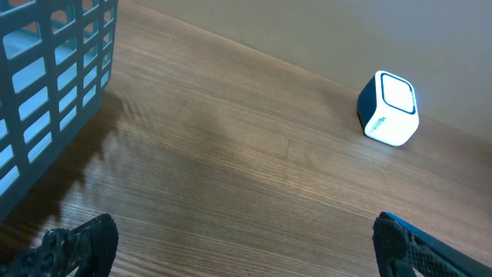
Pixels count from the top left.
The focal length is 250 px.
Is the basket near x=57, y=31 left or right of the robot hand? It's left for the basket near x=57, y=31.
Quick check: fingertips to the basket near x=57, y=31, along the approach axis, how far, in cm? The basket near x=57, y=31 is 10.1 cm ahead.
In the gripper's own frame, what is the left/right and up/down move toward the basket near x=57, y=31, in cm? Move the gripper 12.1 cm left and 6.4 cm up.
